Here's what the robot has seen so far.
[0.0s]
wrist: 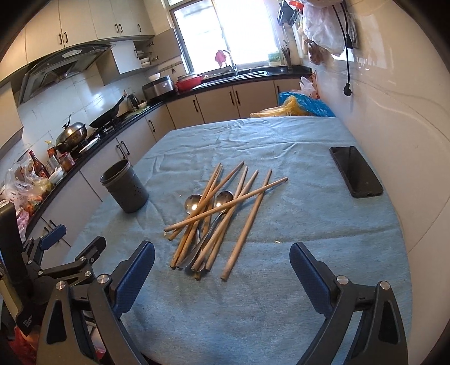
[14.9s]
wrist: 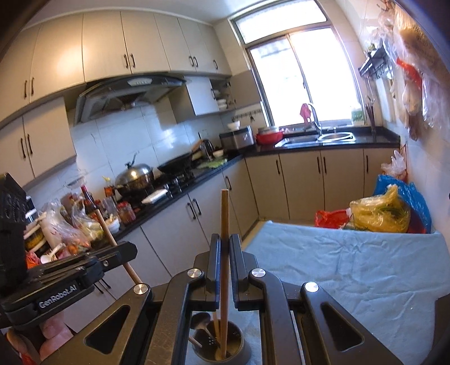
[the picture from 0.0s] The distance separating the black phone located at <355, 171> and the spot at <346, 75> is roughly 21in.
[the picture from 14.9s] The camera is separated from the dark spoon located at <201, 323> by 8in.
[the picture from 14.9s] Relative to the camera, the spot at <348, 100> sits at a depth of 48in.
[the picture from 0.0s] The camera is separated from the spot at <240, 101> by 55in.
